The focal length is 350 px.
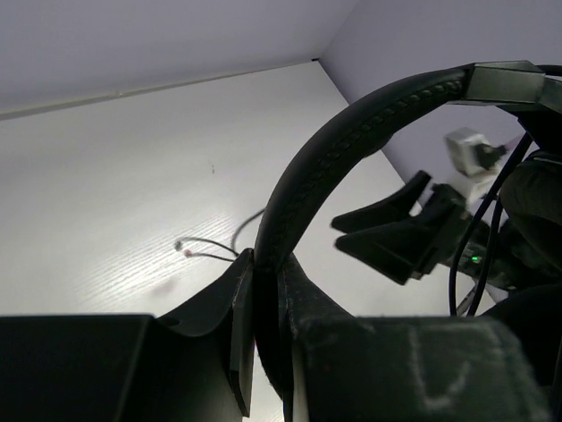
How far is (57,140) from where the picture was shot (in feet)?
1.784

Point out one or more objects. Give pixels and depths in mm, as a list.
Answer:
- faint raised letter (437,384): 30 mm

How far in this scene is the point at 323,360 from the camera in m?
0.032

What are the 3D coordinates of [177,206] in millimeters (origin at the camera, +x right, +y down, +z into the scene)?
(-174, -8, 586)

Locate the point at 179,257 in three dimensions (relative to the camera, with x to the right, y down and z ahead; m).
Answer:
(-0.161, 0.074, 0.550)

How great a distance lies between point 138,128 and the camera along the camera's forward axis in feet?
2.024

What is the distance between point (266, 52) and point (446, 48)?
0.384 meters

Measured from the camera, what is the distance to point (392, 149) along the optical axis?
89.2cm

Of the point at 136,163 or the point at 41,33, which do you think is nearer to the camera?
the point at 41,33

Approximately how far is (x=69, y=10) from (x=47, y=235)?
0.999ft

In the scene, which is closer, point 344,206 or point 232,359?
point 232,359

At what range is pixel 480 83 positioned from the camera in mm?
104

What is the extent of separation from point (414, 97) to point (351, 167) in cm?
2.7

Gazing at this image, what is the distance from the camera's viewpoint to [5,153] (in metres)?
0.503

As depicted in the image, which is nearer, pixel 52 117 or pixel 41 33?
pixel 41 33

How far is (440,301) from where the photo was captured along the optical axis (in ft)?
2.510

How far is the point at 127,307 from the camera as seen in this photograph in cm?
48.8

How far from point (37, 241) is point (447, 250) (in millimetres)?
513
